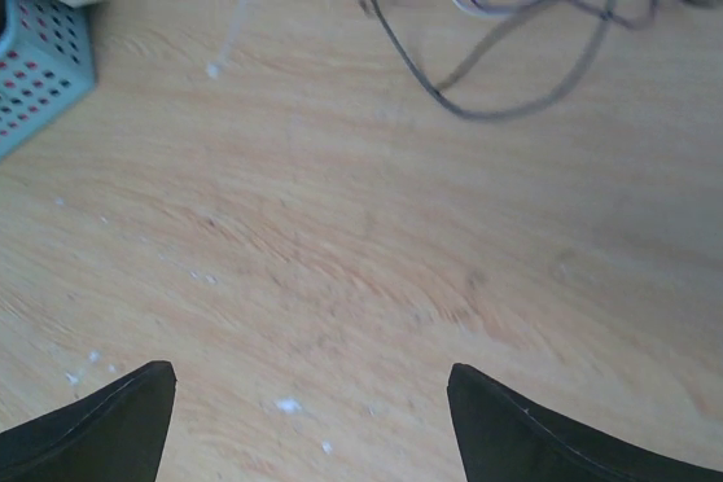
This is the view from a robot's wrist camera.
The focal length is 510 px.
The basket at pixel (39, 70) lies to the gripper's left.
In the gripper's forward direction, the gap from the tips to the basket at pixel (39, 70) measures 33.6 cm.
